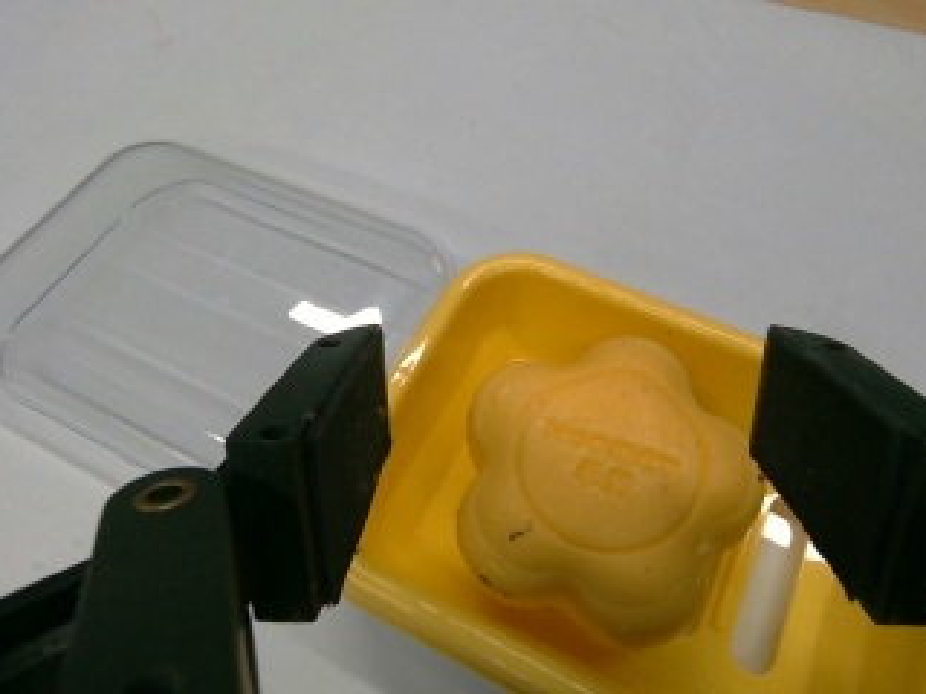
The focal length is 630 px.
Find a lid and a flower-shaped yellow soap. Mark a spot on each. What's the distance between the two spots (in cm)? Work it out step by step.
Lid: at (137, 322), depth ≈ 19.9 cm
Flower-shaped yellow soap: at (614, 498), depth ≈ 12.1 cm
Difference in the image plane ≈ 14.5 cm
Depth difference = 19.9 - 12.1 = 7.8 cm
Distance = sqrt(difference in the image plane^2 + depth difference^2) = sqrt(14.5^2 + 7.8^2) = 16.5 cm
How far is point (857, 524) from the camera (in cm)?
7.6
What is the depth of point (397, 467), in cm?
15.0
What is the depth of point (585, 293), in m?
0.16
